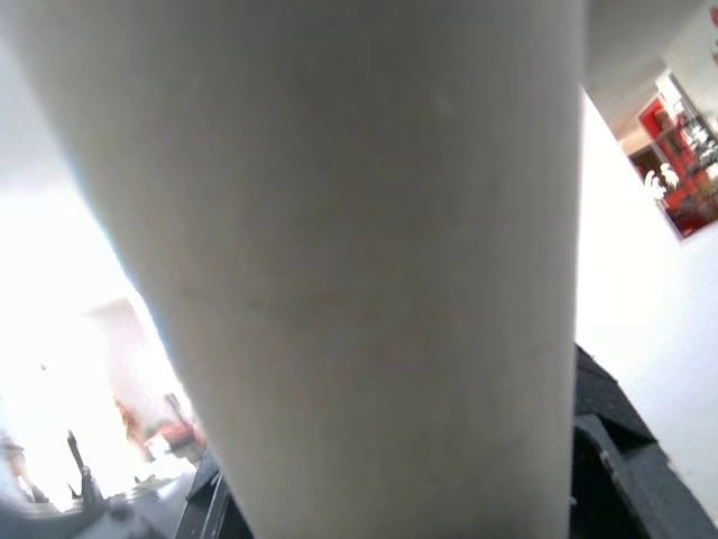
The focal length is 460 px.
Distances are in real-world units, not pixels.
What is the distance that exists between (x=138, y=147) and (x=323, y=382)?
3.4 centimetres

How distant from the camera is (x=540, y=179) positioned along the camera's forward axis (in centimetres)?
5.3

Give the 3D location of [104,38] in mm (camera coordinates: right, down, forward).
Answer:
(-25, -22, 45)

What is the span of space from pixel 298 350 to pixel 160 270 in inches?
0.78

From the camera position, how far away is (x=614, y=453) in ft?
0.202

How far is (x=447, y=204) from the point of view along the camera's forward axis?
4.9 cm

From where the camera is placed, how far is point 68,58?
0.154 feet

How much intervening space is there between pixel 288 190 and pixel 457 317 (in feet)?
0.081

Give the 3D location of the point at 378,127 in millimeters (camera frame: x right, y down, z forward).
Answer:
(2, -14, 45)

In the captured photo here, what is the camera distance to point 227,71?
0.044 m

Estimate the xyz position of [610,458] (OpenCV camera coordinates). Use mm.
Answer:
(34, 26, 61)

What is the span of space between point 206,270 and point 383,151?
0.024 meters

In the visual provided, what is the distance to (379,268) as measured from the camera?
0.050 m

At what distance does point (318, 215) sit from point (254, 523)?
0.160ft

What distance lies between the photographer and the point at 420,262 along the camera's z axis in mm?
51

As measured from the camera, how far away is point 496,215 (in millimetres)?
52

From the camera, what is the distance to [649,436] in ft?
0.209

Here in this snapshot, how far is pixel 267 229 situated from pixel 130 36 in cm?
2.3
